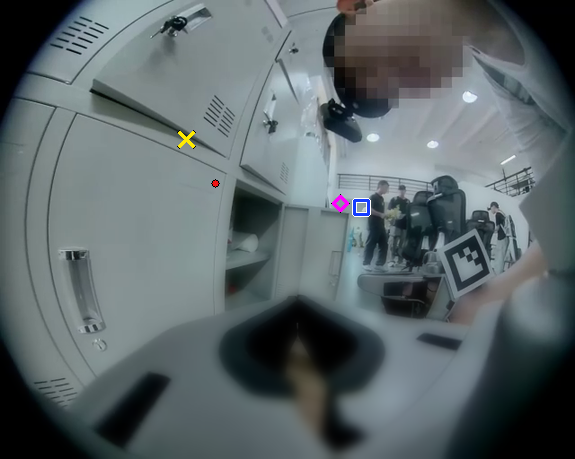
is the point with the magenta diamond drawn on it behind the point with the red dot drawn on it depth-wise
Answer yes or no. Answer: Yes
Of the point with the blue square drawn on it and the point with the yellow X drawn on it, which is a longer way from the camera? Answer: The point with the blue square drawn on it
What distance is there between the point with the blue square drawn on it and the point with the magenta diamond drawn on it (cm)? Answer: 96.6 cm
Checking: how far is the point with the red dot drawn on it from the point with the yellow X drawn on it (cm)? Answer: 9.0 cm
